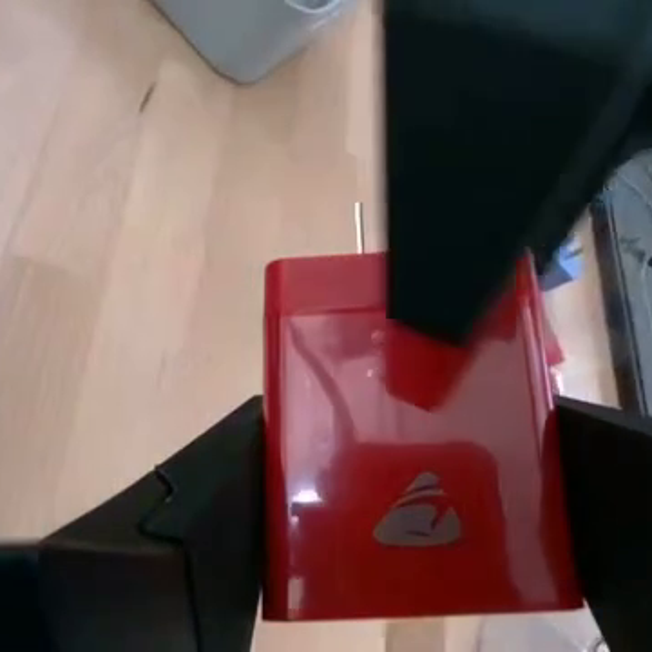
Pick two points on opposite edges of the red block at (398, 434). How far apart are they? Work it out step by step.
Physical size ~ 4.4 cm
Endpoints: (267, 438), (555, 431)
Apparent size = sqrt((555 - 267)**2 + (438 - 431)**2) = 288 px
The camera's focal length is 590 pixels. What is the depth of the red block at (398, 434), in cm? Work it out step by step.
Distance = focal length * physical size / apparent size = 590 * 4.4 / 288 = 9.0 cm
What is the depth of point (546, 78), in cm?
6.3
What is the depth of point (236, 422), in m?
0.092
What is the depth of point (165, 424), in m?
0.295
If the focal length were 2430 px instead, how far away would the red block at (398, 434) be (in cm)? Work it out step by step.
Distance = focal length * physical size / apparent size = 2430 * 4.4 / 288 = 37.1 cm
